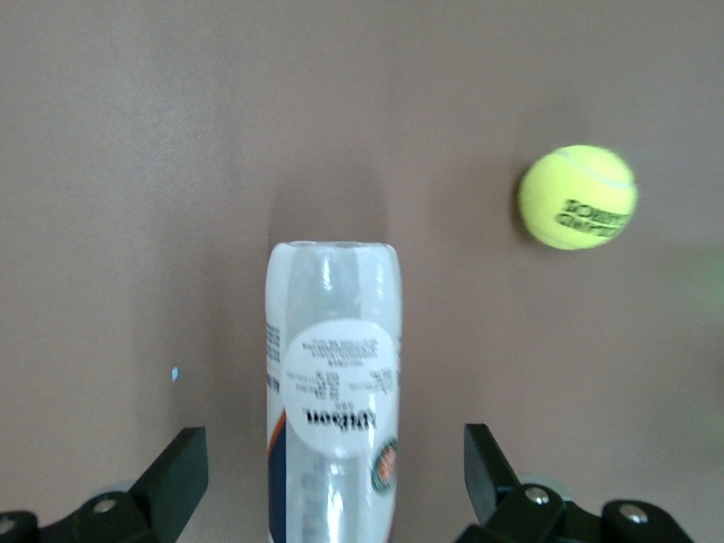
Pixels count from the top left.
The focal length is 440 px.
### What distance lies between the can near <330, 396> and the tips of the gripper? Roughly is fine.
Approx. 5 centimetres.

